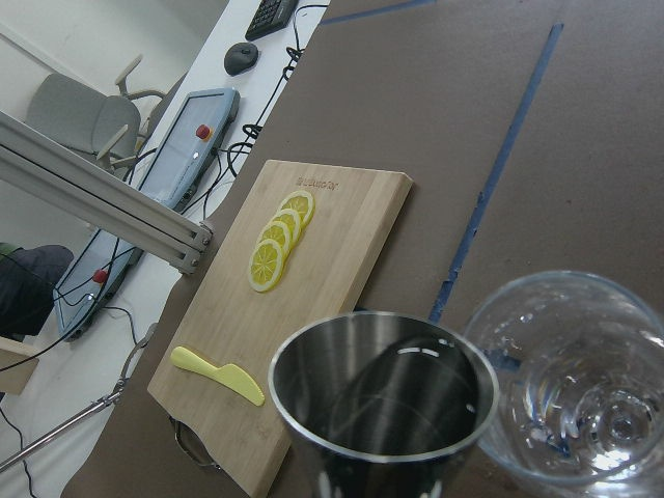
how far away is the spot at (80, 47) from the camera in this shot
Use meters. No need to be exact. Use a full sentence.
The spot at (80, 47) lies at roughly 2.24 m from the camera.
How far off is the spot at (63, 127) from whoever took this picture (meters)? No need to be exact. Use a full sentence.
In this image, the depth of the spot at (63, 127) is roughly 2.00 m.
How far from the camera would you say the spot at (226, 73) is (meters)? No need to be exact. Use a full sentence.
The spot at (226, 73) is at a depth of 1.15 m.
